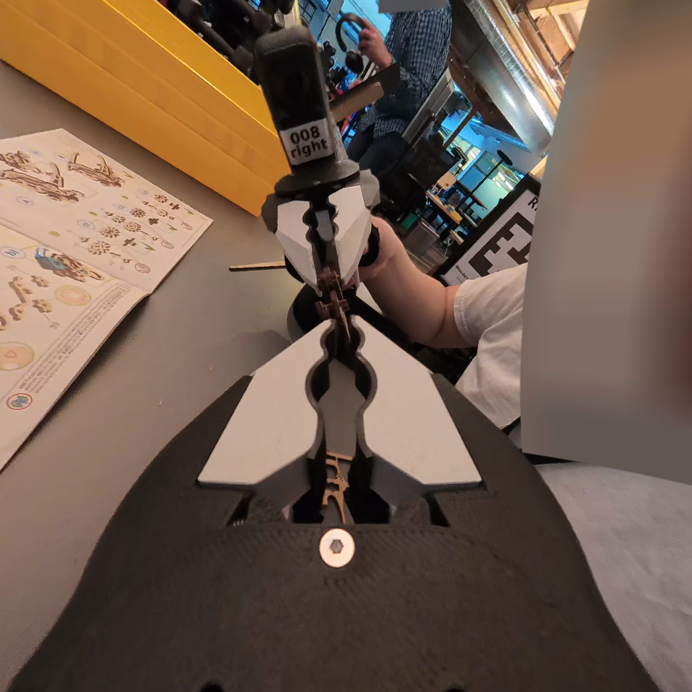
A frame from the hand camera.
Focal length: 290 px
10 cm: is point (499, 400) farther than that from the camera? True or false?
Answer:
True.
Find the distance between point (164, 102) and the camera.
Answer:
30.3 cm.
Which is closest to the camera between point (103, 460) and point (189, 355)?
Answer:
Point (103, 460).
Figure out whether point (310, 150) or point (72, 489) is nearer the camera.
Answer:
Point (72, 489).
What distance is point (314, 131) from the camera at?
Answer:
23.4 cm.
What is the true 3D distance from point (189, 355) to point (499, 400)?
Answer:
30.8 cm.
